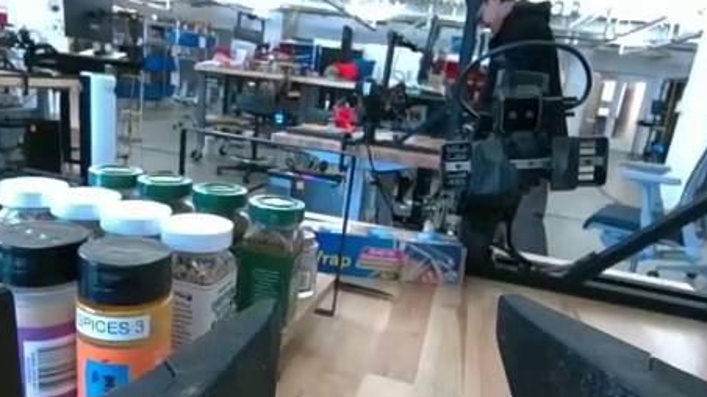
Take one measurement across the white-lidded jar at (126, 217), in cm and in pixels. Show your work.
Real size ≈ 3.6 cm
Edge pixels: (101, 215), (162, 220)
Size in pixels = √((162 − 101)² + (220 − 215)²) = 61 px
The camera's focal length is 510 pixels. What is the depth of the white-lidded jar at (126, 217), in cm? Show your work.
Depth = focal length × real size / size in pixels = 510 × 3.6 / 61 = 30.1 cm
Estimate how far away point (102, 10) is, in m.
3.875
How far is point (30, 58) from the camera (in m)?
3.221
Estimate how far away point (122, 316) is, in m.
0.240
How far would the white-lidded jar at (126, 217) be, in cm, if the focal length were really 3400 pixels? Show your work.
Depth = focal length × real size / size in pixels = 3400 × 3.6 / 61 = 200.7 cm
